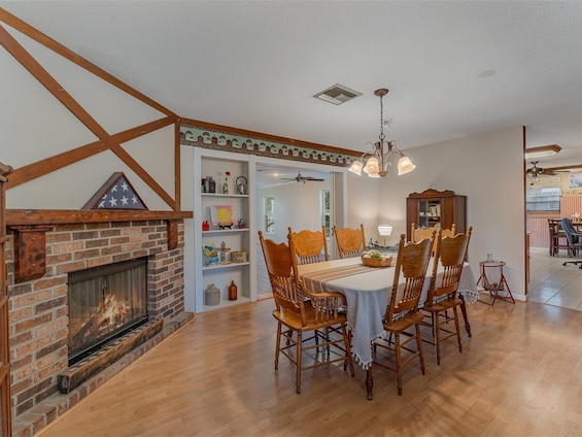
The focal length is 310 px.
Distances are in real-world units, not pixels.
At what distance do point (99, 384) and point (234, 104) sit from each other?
2707mm

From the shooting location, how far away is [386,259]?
2.82 m

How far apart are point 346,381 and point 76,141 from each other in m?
2.65

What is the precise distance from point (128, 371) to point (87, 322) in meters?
0.50

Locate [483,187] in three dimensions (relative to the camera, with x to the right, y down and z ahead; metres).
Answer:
(2.83, -0.46, 4.44)

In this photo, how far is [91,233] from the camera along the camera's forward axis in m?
2.30

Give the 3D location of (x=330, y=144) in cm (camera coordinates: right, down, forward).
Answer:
(65, -123, 509)

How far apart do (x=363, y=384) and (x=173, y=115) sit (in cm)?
328

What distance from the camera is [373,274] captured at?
251cm

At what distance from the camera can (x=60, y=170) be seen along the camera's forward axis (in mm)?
2158

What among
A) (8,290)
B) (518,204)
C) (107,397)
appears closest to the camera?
(8,290)

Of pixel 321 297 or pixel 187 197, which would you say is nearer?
pixel 321 297

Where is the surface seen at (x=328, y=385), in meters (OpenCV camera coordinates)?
(0.27, 1.20, 2.19)

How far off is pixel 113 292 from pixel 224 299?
1.75 metres

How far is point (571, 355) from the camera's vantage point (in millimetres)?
2516

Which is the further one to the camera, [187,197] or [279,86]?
[187,197]

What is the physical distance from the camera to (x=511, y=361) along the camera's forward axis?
2443mm

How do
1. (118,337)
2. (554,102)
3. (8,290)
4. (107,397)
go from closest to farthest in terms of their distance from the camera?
(8,290) < (107,397) < (118,337) < (554,102)

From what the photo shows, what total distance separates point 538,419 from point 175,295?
10.5 ft

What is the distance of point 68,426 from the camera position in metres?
1.82

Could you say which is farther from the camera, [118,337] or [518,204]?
[518,204]

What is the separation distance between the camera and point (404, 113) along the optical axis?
3.55m

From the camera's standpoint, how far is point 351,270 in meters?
2.69
